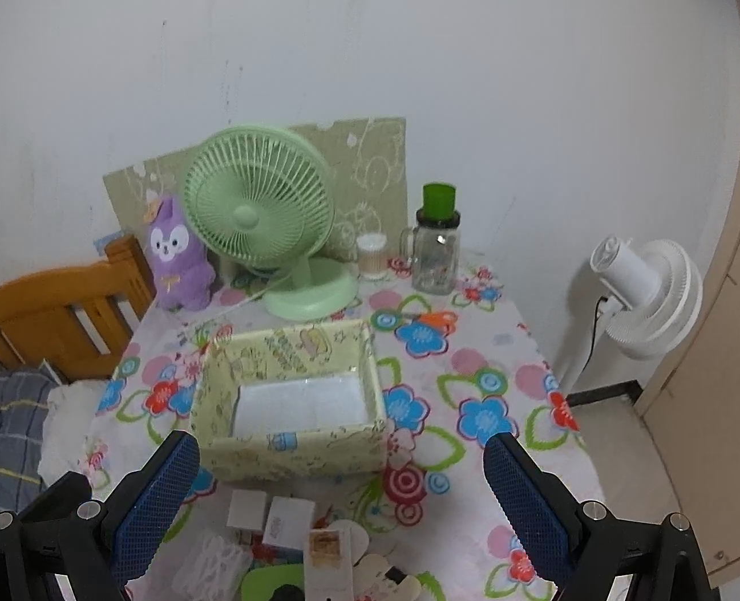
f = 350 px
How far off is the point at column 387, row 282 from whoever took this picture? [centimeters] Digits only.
64.8
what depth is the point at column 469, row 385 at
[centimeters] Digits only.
45.0
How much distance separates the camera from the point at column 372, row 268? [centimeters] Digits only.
64.5
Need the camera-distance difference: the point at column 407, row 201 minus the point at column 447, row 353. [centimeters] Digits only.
16.0
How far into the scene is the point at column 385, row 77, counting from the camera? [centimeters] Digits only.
51.2
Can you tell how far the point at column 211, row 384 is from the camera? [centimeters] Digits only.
36.6
